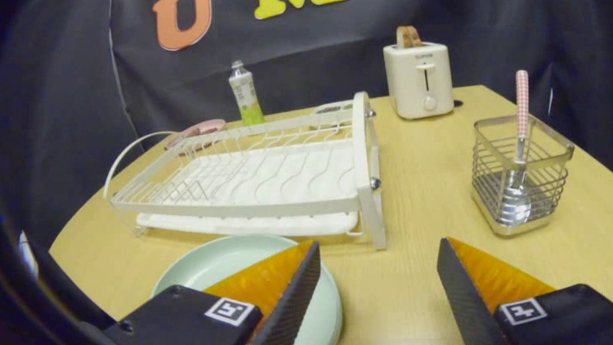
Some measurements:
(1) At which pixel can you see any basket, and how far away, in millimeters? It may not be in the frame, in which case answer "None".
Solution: (518, 185), 166 mm
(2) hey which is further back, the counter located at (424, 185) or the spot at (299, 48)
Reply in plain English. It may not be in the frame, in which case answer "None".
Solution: The spot at (299, 48) is the more distant one.
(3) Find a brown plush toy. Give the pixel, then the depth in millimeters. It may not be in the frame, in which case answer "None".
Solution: None
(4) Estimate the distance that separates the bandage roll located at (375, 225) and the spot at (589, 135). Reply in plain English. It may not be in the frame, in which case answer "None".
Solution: None
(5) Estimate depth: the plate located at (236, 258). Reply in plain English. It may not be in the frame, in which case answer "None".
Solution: Around 269 mm.
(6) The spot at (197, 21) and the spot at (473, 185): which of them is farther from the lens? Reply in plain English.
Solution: It's the spot at (197, 21).
